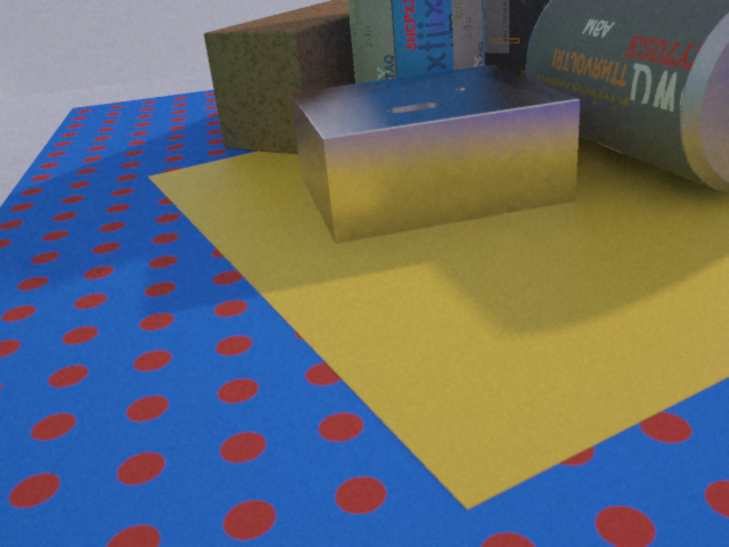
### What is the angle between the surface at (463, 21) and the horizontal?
90°

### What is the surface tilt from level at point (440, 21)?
90°

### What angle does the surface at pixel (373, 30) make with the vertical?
0°

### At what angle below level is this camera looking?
26°

